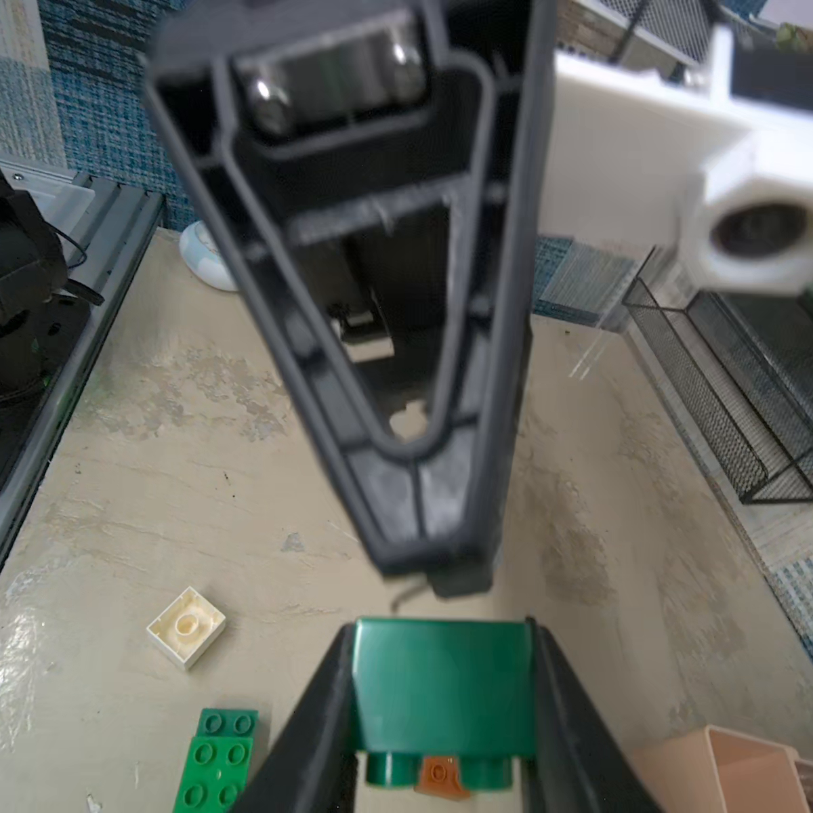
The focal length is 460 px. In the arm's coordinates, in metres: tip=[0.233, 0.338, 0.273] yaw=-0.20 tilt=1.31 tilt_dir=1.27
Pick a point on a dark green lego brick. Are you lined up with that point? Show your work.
Dark green lego brick: at (442, 687)
Where the gripper would land if it went straight down: (444, 663)
Gap right in the picture ≈ -0.004 m
Gap up in the picture ≈ -0.007 m
Picture right, in the arm's axes = (cos(yaw), sin(yaw)) = (cos(-0.20), sin(-0.20)) = (0.980, -0.199)
Picture up, in the arm's axes = (-sin(yaw), cos(yaw)) = (0.199, 0.980)
Move = gap right * picture right + gap up * picture up = -0.004 * (0.980, -0.199) + (-0.007) * (0.199, 0.980) = (-0.005, -0.006) m
Target = tip + move = (0.233, 0.338) + (-0.005, -0.006) = (0.228, 0.332) m
Length of the move = sqrt((-0.005)^2 + (-0.006)^2) = 0.008 m
Lined up (within 0.02 m)? 0.008 < 0.02, so yes
